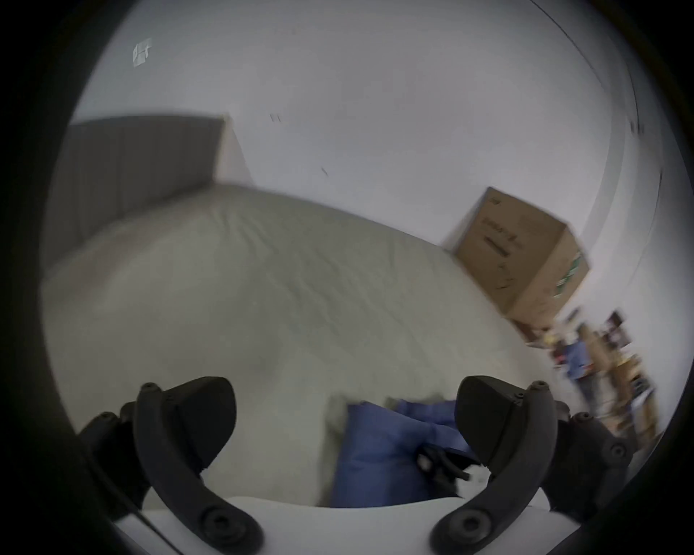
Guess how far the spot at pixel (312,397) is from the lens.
24.2 cm
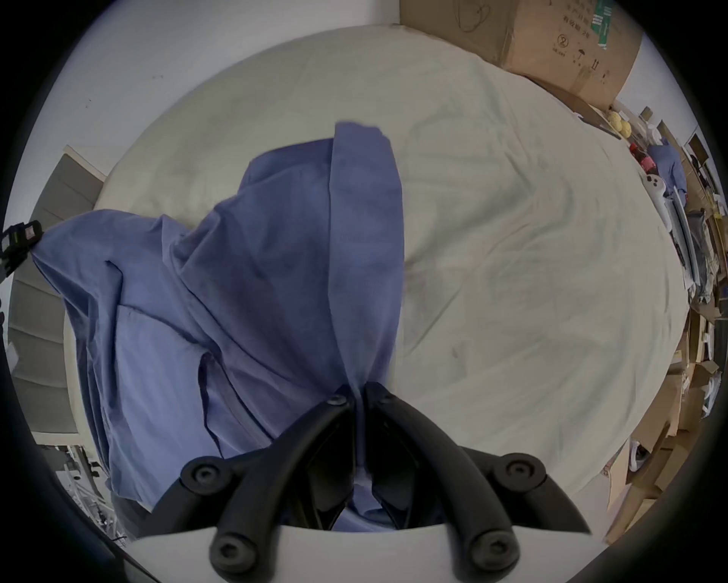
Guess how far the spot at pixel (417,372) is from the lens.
11.4 cm
